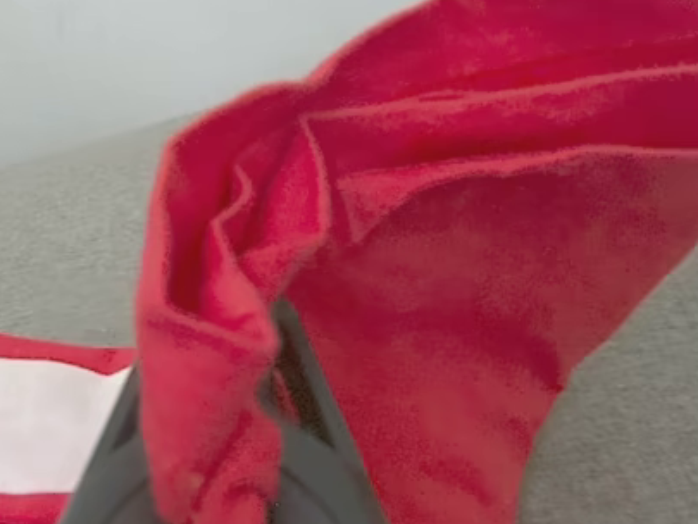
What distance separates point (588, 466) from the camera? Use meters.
About 0.187 m

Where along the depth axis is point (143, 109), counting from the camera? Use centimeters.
About 54.8 cm

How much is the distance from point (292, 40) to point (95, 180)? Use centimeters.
About 21.7 cm

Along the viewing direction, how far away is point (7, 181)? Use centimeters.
About 37.6 cm

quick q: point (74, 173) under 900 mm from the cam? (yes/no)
Yes

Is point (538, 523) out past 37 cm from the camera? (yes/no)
No

